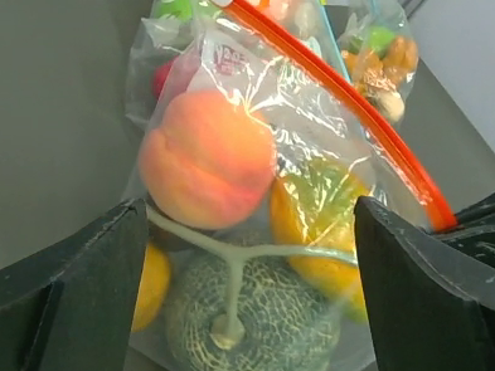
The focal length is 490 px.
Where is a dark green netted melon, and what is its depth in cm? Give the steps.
Pixel: (277, 362)
Opposite edges: (166, 328), (337, 337)
Size in pixels = √((337 − 166)² + (337 − 328)²) = 171 px
True size ≈ 10.6 cm
Depth = focal length × true size / size in pixels = 490 × 10.6 / 171 = 30.4 cm
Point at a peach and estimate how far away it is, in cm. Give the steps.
Pixel: (207, 161)
Opposite edges: (169, 217), (247, 106)
Size in pixels = √((247 − 169)² + (217 − 106)²) = 136 px
True size ≈ 7.6 cm
Depth = focal length × true size / size in pixels = 490 × 7.6 / 136 = 27.4 cm
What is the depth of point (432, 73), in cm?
82.3
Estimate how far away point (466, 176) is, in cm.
68.5
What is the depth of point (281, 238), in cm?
27.0
